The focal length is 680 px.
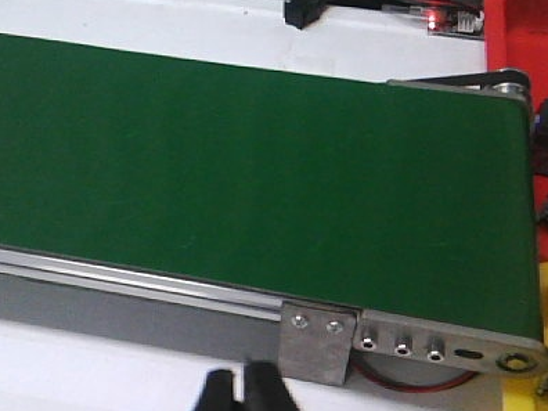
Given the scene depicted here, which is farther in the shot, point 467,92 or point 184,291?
point 467,92

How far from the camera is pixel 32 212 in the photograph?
0.32 m

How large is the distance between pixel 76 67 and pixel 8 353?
165 mm

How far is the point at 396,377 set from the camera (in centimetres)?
34.8

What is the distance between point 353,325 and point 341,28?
30.4 cm

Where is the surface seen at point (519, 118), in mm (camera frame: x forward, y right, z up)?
(373, 130, 46)

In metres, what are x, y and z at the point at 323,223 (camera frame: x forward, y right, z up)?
(0.325, 0.023, -0.009)

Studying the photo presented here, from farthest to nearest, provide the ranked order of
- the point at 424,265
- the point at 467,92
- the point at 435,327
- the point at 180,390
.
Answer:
the point at 467,92
the point at 180,390
the point at 424,265
the point at 435,327

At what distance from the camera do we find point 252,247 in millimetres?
314

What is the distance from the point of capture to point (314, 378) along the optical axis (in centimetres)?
34.2

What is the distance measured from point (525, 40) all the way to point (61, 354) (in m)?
0.40

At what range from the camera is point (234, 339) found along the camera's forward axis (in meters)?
0.36

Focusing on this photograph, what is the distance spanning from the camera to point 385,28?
0.54 meters

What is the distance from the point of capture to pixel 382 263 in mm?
310

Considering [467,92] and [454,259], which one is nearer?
[454,259]

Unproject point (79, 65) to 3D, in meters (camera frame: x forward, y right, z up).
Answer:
(0.392, -0.112, 0.080)

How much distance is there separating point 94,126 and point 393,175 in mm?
158

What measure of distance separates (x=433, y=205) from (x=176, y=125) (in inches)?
5.48

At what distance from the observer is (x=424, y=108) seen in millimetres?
376

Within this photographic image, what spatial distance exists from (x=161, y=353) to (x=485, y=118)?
0.696ft

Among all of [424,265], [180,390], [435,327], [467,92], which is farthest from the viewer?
[467,92]

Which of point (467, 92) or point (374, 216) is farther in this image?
point (467, 92)

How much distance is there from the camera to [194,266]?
1.004 ft
